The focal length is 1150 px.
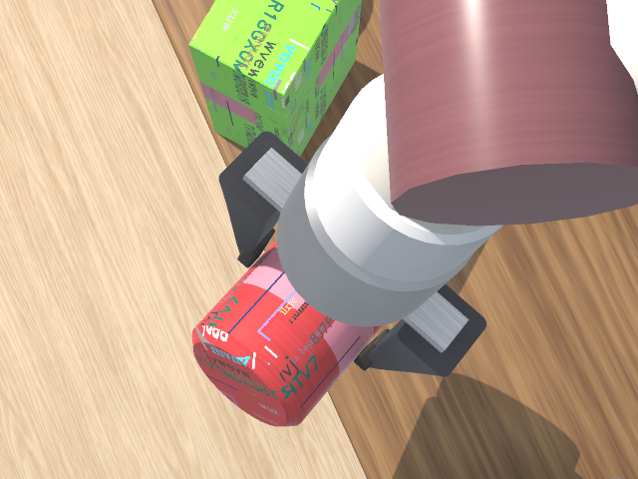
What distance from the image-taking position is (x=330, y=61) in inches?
28.45

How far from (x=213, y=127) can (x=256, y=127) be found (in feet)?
0.237

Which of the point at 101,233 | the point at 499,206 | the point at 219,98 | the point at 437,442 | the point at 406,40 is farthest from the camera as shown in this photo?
the point at 101,233

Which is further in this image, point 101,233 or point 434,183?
point 101,233

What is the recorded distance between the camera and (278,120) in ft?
2.271

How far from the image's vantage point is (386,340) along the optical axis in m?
0.552

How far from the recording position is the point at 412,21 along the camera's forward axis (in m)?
0.347

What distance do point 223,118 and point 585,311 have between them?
0.917 ft

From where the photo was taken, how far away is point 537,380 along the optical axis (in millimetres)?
778

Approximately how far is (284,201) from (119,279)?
1129mm

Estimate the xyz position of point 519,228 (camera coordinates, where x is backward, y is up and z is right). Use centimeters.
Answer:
(-79.9, 0.8, 14.0)

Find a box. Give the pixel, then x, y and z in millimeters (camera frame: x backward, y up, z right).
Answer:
(274, 65), at (-640, 97, -25)

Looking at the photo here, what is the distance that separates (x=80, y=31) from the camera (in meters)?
1.692

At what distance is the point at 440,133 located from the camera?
1.094 feet

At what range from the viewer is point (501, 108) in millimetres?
324

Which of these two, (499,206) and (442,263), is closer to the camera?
(499,206)

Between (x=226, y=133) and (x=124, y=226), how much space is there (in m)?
0.868

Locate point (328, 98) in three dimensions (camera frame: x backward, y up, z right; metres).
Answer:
(-0.793, 0.097, 0.007)
